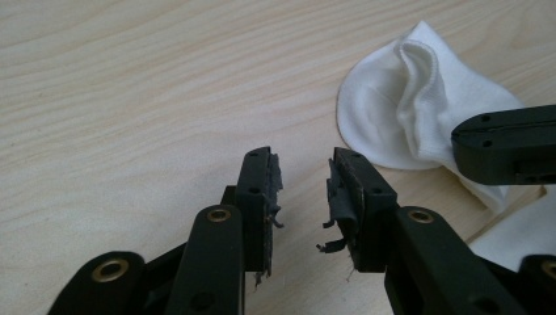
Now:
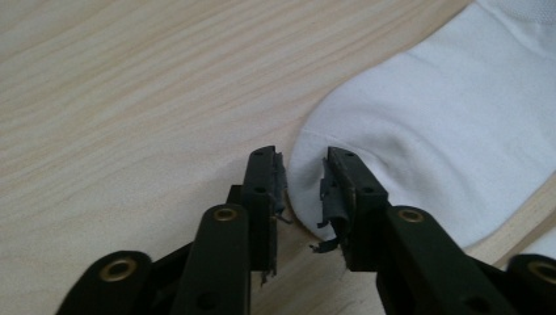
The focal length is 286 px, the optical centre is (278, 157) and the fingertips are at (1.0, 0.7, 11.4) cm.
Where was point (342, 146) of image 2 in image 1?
[349, 146]
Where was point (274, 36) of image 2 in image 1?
[298, 52]
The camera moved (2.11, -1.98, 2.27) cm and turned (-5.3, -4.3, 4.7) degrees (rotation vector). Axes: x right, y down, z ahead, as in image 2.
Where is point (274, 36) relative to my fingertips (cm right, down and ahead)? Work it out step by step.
Match in image 1: (298, 52)
Lens distortion: small
Corrected for the turn = (298, 52) rotated by (5.3, 4.3, -4.7) degrees = (311, 18)
Disparity in x = 311 - 274 = 37 px
Pixels from centre = 311 - 278 = 33 px
Depth = (focal length * move right - pixels from centre * move ahead) / disparity = (286 * 2.11 - 33 * 2.27) / 37 = (603.46 - 74.91) / 37 = 528.55 / 37 = 14.3 cm
Right of the camera = (x - centre x) * depth / focal length = (274 - 278) * 14.3 / 286 = -0.2 cm
Down from the camera = (y - centre y) * depth / focal length = (36 - 157) * 14.3 / 286 = -6.1 cm
Offset = (right, down, depth) - fingertips = (-0.2, -6.1, 14.3) - (1.0, 0.7, 11.4) = (-1.2, -6.8, 2.9) cm
Between the fingers? no
